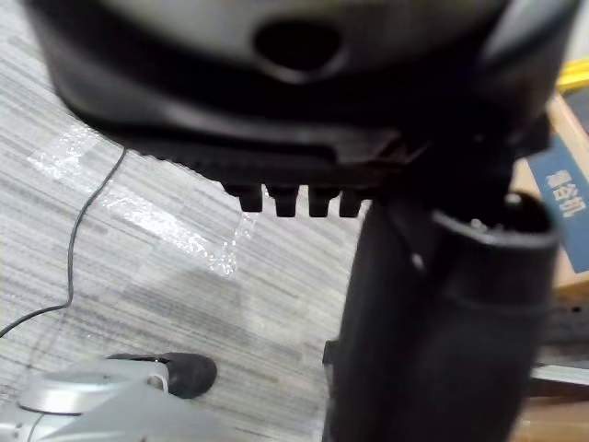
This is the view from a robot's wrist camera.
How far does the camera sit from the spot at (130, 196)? The camera is 0.603 m from the spot at (130, 196).
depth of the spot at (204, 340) 0.588 m or so.
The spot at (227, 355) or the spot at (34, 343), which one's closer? The nearer one is the spot at (34, 343).
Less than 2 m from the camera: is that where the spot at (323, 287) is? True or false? true
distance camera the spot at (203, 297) I'd estimate 0.616 m.
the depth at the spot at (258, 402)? Estimated at 0.605 m.
